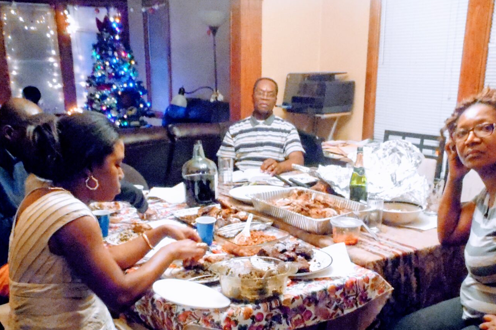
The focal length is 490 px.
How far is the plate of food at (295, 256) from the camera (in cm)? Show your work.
Endpoints: (267, 244), (322, 270)
Physical size ≈ 18.2 cm
Size in pixels = √((322 − 267)² + (270 − 244)²) = 61 px
Distance = focal length × physical size / size in pixels = 490 × 18.2 / 61 = 146.2 cm
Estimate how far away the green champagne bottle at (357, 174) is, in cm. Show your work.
Endpoints: (358, 146), (358, 201)
Physical size ≈ 23.5 cm
Size in pixels = 201 − 146 = 55 px
Distance = focal length × physical size / size in pixels = 490 × 23.5 / 55 = 209.4 cm
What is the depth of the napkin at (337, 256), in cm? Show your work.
Endpoints: (309, 277), (344, 243)
Physical size ≈ 15.0 cm
Size in pixels = √((344 − 309)² + (277 − 243)²) = 49 px
Distance = focal length × physical size / size in pixels = 490 × 15.0 / 49 = 150.0 cm
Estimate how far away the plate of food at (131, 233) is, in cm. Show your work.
Endpoints: (107, 243), (147, 223)
Physical size ≈ 15.8 cm
Size in pixels = √((147 − 107)² + (243 − 223)²) = 45 px
Distance = focal length × physical size / size in pixels = 490 × 15.8 / 45 = 172.0 cm
